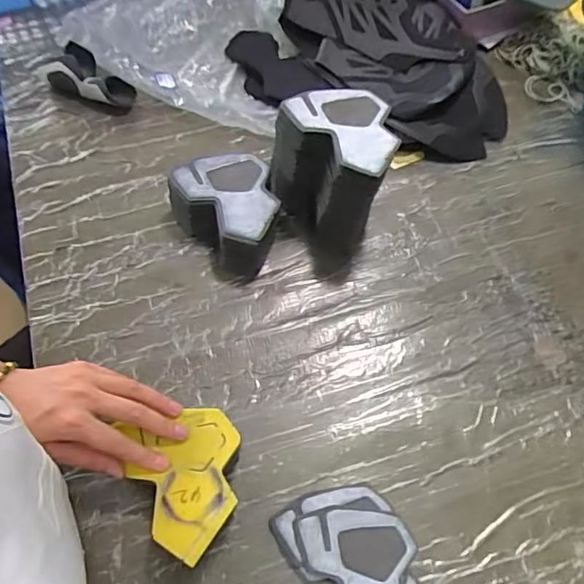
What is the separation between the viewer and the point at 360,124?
20.70 inches

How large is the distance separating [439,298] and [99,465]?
1.238 ft

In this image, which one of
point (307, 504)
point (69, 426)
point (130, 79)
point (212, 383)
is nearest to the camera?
point (69, 426)

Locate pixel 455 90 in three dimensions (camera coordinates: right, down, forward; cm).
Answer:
(20.2, -24.8, 65.4)

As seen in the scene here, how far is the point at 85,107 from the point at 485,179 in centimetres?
50.9

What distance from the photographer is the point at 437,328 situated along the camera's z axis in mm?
568

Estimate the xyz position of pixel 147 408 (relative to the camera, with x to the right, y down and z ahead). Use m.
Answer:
(-0.120, 0.097, 0.441)

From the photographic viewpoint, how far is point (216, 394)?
52.3 centimetres

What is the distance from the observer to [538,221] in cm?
63.4

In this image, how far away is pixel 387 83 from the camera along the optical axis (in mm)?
668

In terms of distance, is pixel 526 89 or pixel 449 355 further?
pixel 526 89

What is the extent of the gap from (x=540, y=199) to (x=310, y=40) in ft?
1.163

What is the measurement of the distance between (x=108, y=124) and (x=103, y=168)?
2.69 inches

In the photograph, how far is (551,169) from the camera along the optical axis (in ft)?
2.203

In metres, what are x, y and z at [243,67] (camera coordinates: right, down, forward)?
(-0.064, -0.298, 0.703)

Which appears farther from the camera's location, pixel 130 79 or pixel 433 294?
pixel 130 79

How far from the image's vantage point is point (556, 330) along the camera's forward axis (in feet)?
1.879

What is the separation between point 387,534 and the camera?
46.9 cm

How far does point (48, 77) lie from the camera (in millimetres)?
662

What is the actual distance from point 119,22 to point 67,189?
291 mm

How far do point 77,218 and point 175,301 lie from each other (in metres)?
0.155

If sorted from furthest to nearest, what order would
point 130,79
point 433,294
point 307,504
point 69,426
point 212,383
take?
point 130,79 > point 433,294 > point 212,383 > point 307,504 > point 69,426

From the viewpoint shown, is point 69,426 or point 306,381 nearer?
point 69,426
